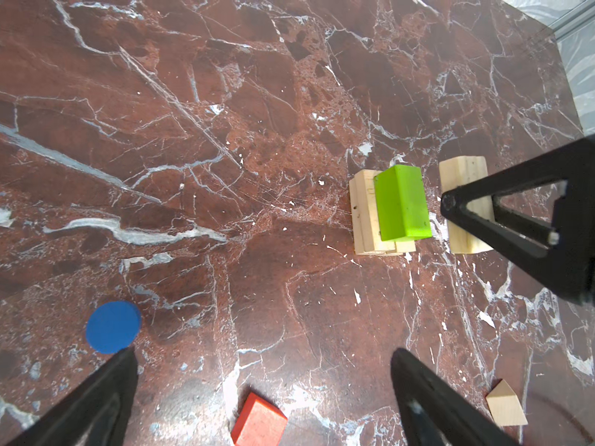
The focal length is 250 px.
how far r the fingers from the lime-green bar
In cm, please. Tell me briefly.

17.7 cm from the fingertips.

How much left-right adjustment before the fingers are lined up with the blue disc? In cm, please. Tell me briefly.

Best guess: 9.8 cm to the left.

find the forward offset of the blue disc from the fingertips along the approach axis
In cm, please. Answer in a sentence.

It's 6.0 cm.

